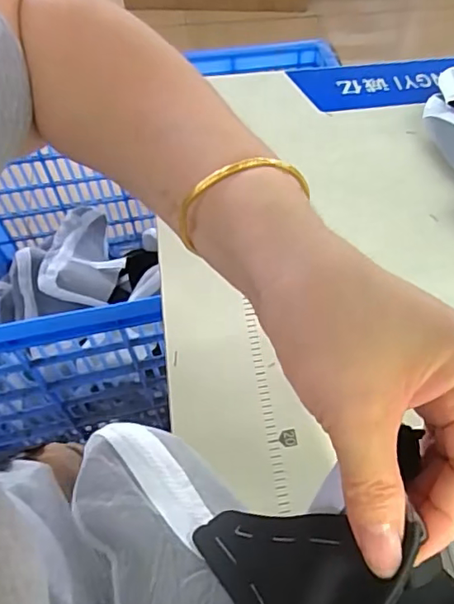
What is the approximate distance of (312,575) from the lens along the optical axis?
20.4 centimetres

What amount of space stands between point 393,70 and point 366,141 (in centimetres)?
13.5

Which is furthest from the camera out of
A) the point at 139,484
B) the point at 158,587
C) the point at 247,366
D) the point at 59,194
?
the point at 59,194

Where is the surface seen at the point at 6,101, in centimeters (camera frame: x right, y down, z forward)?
(-10.2, -9.6, 27.3)

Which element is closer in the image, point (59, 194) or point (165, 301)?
point (165, 301)

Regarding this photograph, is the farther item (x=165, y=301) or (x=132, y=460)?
(x=165, y=301)

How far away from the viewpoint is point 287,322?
0.177m

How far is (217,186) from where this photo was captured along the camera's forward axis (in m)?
0.210

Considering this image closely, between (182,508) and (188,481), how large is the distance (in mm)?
14

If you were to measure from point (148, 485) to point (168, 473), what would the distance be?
11 mm

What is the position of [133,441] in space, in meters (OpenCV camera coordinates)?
(-0.047, 0.073, 0.300)

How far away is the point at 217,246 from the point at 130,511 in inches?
5.42

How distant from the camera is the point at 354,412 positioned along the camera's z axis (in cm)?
17.0

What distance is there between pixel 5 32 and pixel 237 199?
0.150 meters

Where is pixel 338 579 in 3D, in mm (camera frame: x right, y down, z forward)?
(42, 101, 197)

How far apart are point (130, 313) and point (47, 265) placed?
0.335m

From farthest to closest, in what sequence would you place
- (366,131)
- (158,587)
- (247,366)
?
1. (366,131)
2. (247,366)
3. (158,587)

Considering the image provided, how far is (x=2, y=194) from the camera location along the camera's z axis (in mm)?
1012

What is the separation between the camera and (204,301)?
1.349 feet

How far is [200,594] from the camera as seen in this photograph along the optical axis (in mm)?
240

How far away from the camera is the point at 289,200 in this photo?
0.199 m

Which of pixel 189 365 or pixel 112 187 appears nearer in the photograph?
pixel 189 365

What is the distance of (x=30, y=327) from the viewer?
606 mm
